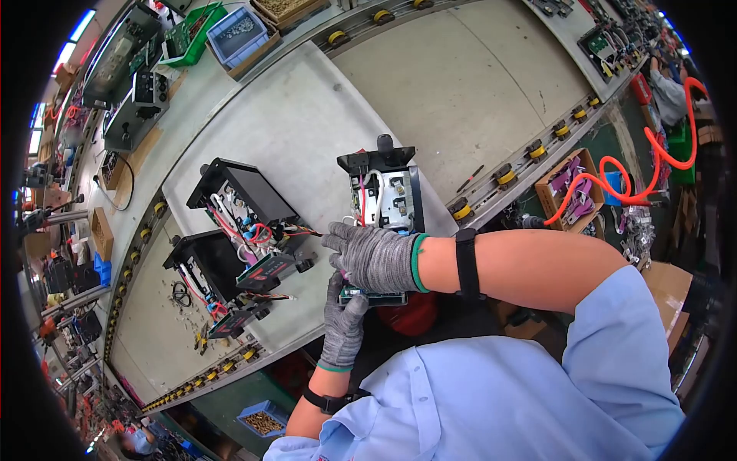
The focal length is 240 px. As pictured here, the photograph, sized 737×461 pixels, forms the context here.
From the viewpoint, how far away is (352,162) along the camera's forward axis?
1.079 ft

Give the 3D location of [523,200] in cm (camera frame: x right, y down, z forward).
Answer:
(35.7, -7.4, 49.0)

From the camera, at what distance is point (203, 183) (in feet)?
1.09

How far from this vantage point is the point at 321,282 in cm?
51.8

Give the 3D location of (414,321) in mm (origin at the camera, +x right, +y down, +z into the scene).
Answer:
(143, 341, 841)

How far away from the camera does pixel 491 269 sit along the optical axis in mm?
211

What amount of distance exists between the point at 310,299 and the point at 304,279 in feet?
0.17

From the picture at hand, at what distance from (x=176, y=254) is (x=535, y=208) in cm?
82.9

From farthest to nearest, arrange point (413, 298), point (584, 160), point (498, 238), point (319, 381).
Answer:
point (413, 298), point (584, 160), point (319, 381), point (498, 238)

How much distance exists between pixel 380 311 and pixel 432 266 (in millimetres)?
794

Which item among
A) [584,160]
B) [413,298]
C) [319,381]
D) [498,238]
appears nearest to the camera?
[498,238]

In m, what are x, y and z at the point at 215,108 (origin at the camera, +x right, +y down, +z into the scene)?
(-0.421, -0.320, 0.446)

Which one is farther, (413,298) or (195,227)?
(413,298)

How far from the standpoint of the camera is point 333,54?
48.0 cm

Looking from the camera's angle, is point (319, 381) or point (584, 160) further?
point (584, 160)

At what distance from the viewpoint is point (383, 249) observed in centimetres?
29.9

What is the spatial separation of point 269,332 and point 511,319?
1.21 metres

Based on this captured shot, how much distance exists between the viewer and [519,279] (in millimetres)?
191

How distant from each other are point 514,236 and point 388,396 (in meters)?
0.29

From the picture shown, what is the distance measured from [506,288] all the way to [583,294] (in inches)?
3.17

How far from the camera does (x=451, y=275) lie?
0.780 feet

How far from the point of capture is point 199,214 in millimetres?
495

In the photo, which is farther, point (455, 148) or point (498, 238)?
point (455, 148)
